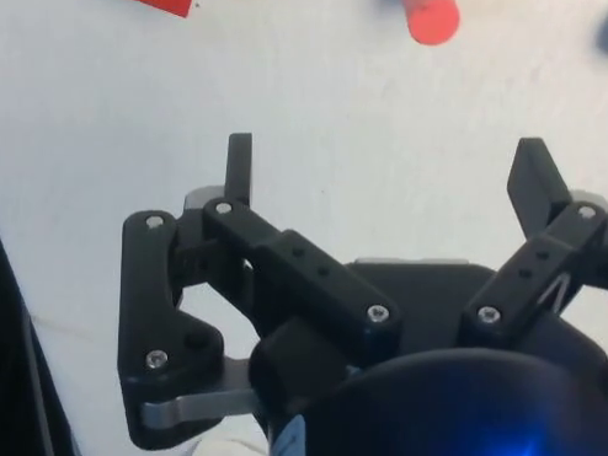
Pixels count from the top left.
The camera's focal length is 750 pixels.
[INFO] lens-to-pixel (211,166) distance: 0.56 meters
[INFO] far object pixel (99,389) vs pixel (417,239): pixel (99,389)
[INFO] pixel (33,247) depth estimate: 0.61 meters
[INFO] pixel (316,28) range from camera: 0.49 meters
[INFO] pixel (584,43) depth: 0.50 meters
